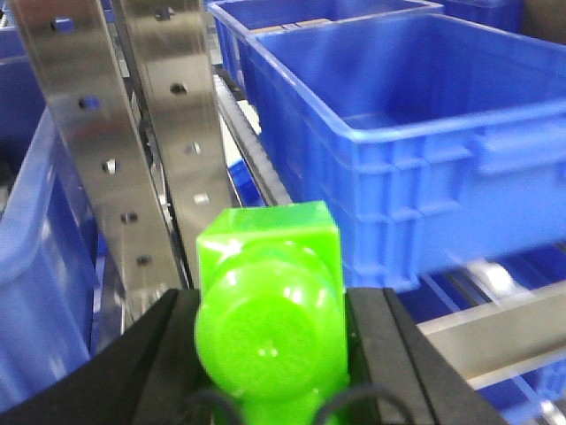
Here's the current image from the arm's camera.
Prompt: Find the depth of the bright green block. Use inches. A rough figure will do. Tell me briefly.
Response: The camera sees the bright green block at a depth of 4 in.

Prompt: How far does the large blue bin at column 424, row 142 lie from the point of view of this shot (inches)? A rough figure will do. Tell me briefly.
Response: From the lens, the large blue bin at column 424, row 142 is about 14 in away.

